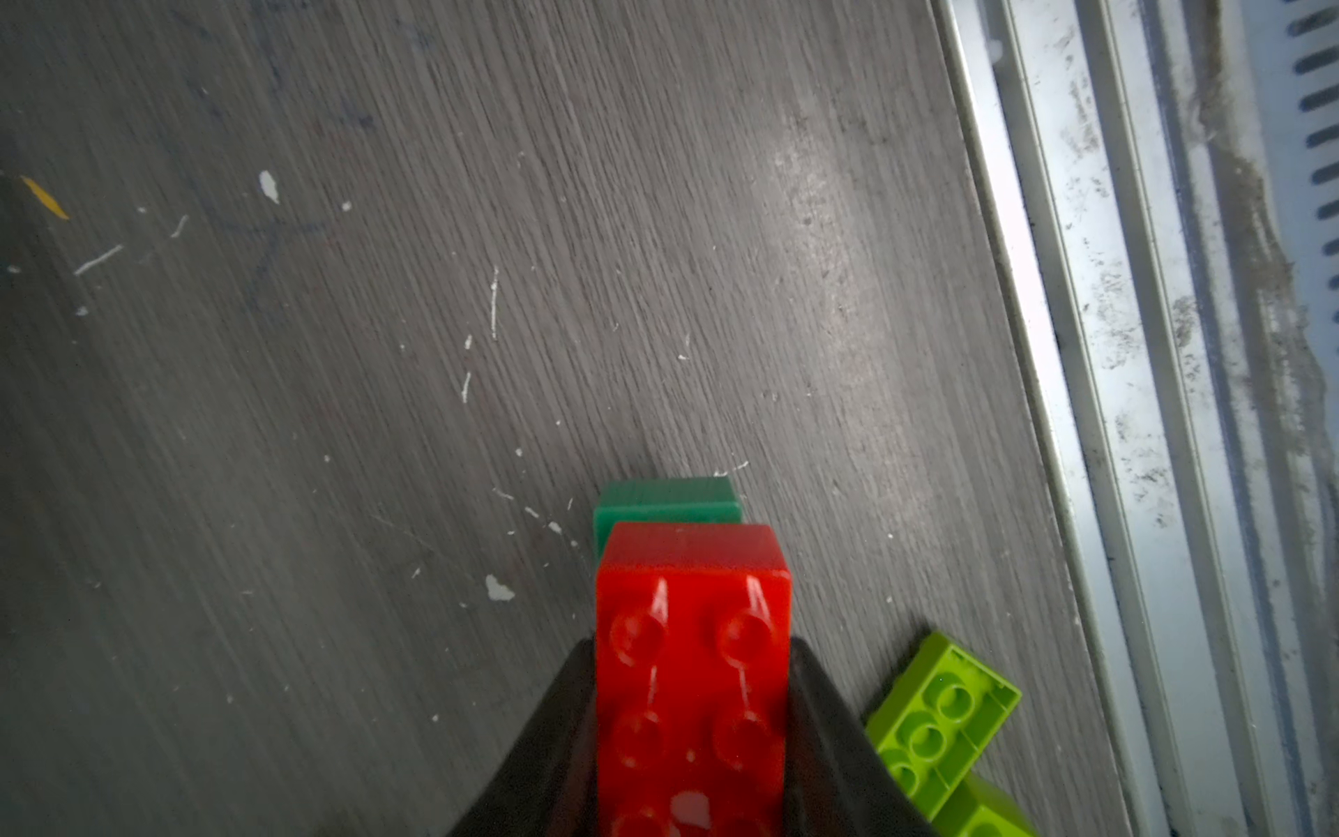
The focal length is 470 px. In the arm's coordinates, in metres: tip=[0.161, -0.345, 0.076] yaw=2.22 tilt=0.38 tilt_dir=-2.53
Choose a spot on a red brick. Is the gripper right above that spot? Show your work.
Red brick: pixel (692, 724)
Where the gripper would land: (682, 667)
Error right in the image ≈ 0.000 m
Error up in the image ≈ 0.007 m (measured parallel to the ground, though from here the point appears below the landing spot)
Image right, in the arm's axes = (cos(yaw), sin(yaw)) = (cos(2.22), sin(2.22)) = (-0.605, 0.797)
Image up, in the arm's axes = (-sin(yaw), cos(yaw)) = (-0.797, -0.605)
Move = error right × image right + error up × image up = 0.000 × (-0.605, 0.797) + 0.007 × (-0.797, -0.605) = (-0.006, -0.004) m
Goal = tip + move = (0.161, -0.345) + (-0.006, -0.004) = (0.155, -0.349) m
Length of the move = √((-0.006)² + (-0.004)²) = 0.007 m
Lined up (within 0.02 m)? 0.007 < 0.02, so yes
